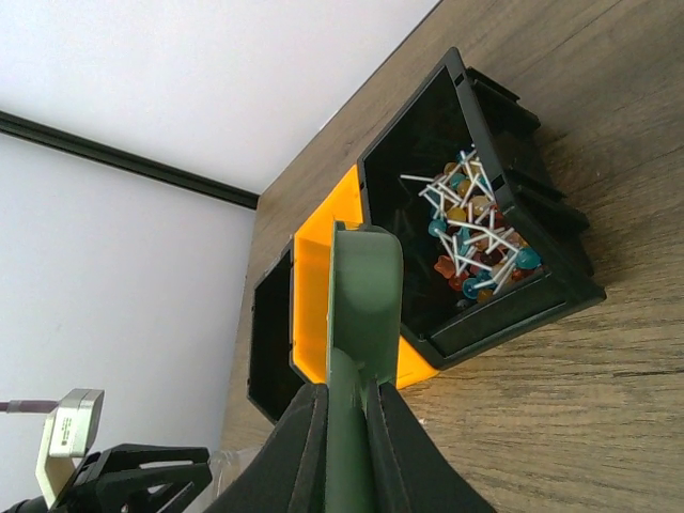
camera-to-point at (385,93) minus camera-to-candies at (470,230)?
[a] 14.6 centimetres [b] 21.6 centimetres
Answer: b
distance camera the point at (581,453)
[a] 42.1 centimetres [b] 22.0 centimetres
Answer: b
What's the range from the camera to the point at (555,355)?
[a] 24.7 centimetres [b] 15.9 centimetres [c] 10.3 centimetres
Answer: a
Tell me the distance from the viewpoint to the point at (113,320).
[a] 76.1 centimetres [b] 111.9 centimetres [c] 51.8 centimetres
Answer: a
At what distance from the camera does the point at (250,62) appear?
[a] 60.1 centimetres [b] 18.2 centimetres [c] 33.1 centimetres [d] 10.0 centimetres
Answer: a
